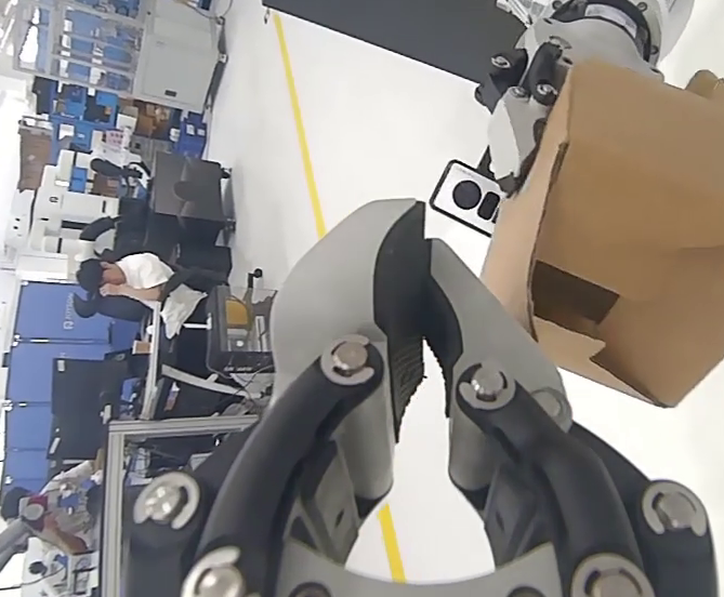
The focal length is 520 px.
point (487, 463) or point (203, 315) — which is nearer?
point (487, 463)

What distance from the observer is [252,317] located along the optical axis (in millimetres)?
3258

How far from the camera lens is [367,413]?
0.088m

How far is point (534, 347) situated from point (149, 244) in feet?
14.691

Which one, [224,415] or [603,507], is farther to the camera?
[224,415]

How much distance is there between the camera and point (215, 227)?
14.877 ft

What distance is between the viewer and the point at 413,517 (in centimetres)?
192.8

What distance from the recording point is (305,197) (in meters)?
3.107

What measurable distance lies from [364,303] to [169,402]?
346.2 cm

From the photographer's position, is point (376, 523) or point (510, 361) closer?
point (510, 361)

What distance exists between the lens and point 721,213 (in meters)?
0.130

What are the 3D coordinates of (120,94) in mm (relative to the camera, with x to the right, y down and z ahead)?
(-2562, -2155, 5509)

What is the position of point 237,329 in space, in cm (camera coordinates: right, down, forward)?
(-72.9, 17.8, 316.9)

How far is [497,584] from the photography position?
64mm

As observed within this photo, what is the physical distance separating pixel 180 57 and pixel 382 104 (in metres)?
3.881

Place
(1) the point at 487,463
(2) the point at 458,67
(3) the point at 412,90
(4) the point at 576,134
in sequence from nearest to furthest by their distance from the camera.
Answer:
(1) the point at 487,463, (4) the point at 576,134, (2) the point at 458,67, (3) the point at 412,90

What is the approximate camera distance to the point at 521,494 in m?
0.079

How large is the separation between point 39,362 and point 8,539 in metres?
2.785

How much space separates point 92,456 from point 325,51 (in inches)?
108.09

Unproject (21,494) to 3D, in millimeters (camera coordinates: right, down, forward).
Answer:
(-1949, 1120, 3183)

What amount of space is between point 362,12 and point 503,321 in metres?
1.099

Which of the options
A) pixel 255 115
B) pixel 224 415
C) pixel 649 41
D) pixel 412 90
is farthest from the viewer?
pixel 255 115

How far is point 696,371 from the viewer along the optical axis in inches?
6.22
